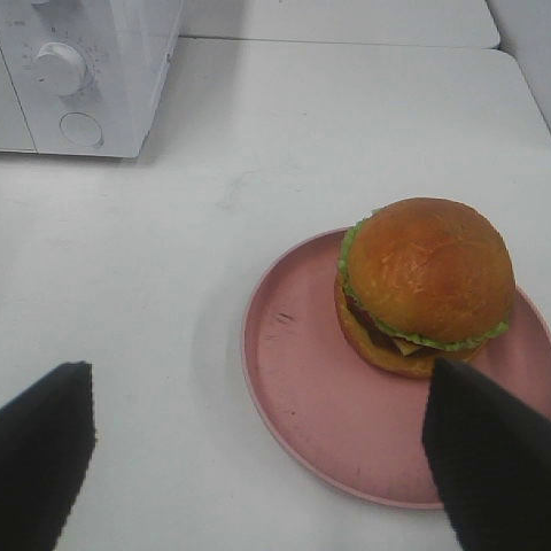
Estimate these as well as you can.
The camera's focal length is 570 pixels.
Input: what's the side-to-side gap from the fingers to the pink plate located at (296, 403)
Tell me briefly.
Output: Maybe 0.027 metres to the right.
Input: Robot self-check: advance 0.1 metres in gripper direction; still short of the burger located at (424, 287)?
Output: Yes
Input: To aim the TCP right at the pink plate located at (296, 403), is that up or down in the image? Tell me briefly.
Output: Should be down.
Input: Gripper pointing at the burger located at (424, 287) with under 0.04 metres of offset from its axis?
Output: No
